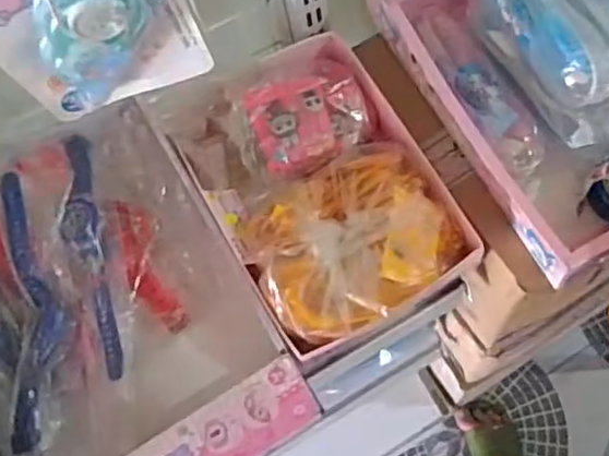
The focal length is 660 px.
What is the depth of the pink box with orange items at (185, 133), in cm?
53.3
